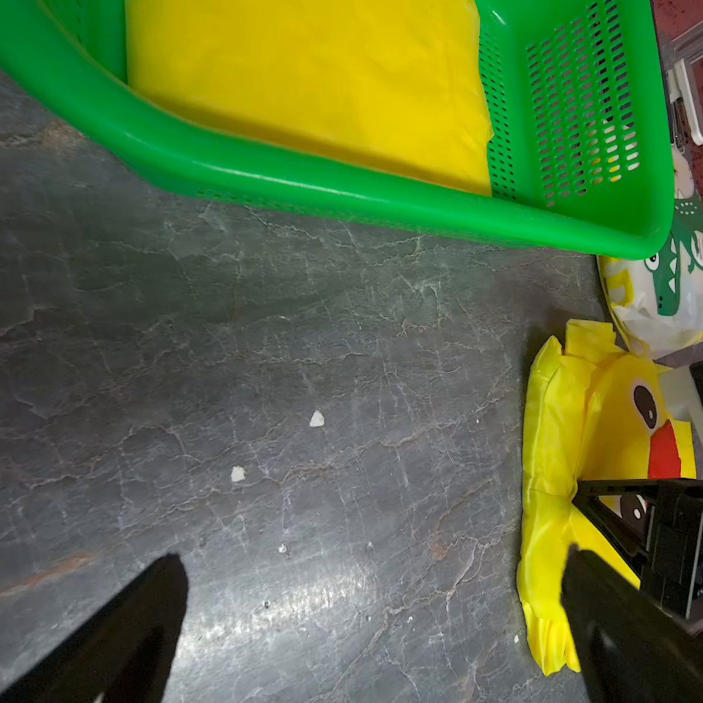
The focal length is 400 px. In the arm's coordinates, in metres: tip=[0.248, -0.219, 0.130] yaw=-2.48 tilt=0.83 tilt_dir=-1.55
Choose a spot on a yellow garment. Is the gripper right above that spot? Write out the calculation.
Yellow garment: pixel (346, 81)
Where the gripper would land: (242, 492)
Gap right in the picture ≈ 0.038 m
Gap up in the picture ≈ 0.209 m
Picture right, in the arm's axes = (cos(yaw), sin(yaw)) = (cos(-2.48), sin(-2.48)) = (-0.789, -0.614)
Picture up, in the arm's axes = (-sin(yaw), cos(yaw)) = (0.614, -0.789)
Move = gap right × picture right + gap up × picture up = 0.038 × (-0.789, -0.614) + 0.209 × (0.614, -0.789) = (0.098, -0.188) m
Goal = tip + move = (0.248, -0.219) + (0.098, -0.188) = (0.346, -0.407) m
Length of the move = √(0.098² + (-0.188)²) = 0.212 m
Lined up (within 0.02 m)? 0.212 ≥ 0.02, so no
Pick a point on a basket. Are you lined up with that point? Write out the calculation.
Basket: pixel (580, 157)
Where the gripper would land: (242, 492)
Gap right in the picture ≈ 0.239 m
Gap up in the picture ≈ 0.226 m
Picture right, in the arm's axes = (cos(yaw), sin(yaw)) = (cos(-2.48), sin(-2.48)) = (-0.789, -0.614)
Picture up, in the arm's axes = (-sin(yaw), cos(yaw)) = (0.614, -0.789)
Move = gap right × picture right + gap up × picture up = 0.239 × (-0.789, -0.614) + 0.226 × (0.614, -0.789) = (-0.050, -0.325) m
Goal = tip + move = (0.248, -0.219) + (-0.050, -0.325) = (0.198, -0.544) m
Length of the move = √((-0.050)² + (-0.325)²) = 0.329 m
Lined up (within 0.02 m)? 0.329 ≥ 0.02, so no
